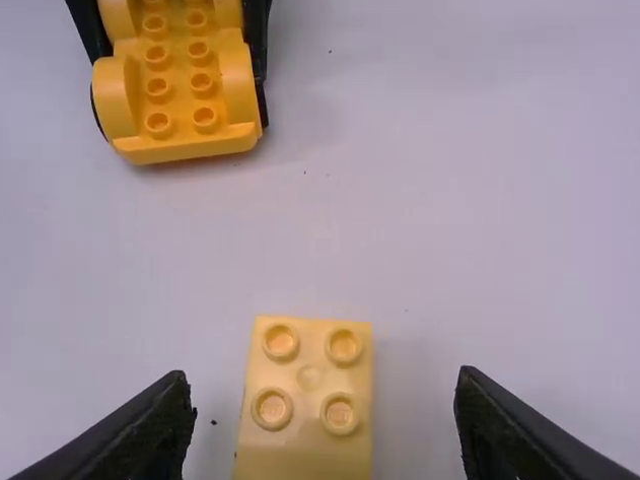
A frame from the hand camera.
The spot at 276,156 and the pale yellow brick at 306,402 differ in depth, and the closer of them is the pale yellow brick at 306,402.
